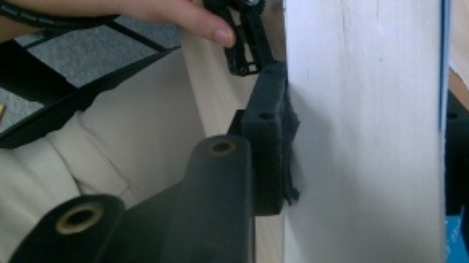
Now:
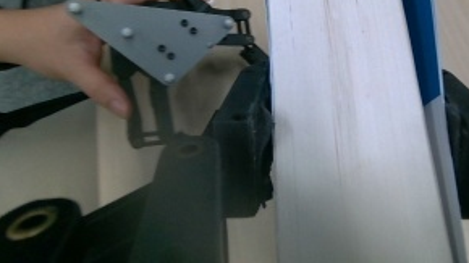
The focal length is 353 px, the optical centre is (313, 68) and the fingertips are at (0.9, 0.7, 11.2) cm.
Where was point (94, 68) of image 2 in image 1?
[190, 3]
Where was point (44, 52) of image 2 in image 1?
out of view
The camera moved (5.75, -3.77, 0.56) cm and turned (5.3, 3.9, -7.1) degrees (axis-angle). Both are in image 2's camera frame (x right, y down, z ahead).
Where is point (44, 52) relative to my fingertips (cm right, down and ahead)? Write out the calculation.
Match in image 1: out of view, so can't triangulate
Estimated depth ≈ 25.9 cm
Right of the camera ≈ -20.0 cm
Down from the camera ≈ -1.2 cm
Offset = (right, down, depth) − fingertips = (-20.0, -1.2, 25.9) − (0.9, 0.7, 11.2) = (-20.9, -1.9, 14.7) cm
Would the fingertips close on that exact spot? no
